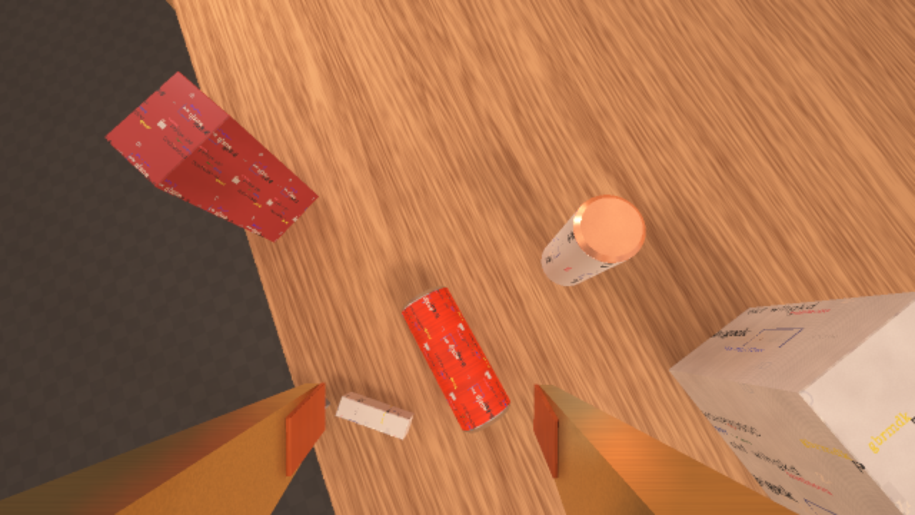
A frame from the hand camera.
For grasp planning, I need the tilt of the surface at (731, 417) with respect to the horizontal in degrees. 90
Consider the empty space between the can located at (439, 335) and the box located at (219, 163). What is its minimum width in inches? 7
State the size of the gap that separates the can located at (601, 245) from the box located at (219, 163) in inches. 11
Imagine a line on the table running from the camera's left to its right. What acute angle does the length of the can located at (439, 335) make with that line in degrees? 61
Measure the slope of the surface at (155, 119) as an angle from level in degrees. 0
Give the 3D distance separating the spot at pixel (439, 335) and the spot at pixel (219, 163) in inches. 9
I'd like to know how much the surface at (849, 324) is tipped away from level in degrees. 90
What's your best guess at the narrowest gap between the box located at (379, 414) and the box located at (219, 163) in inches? 7
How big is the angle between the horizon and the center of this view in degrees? 77
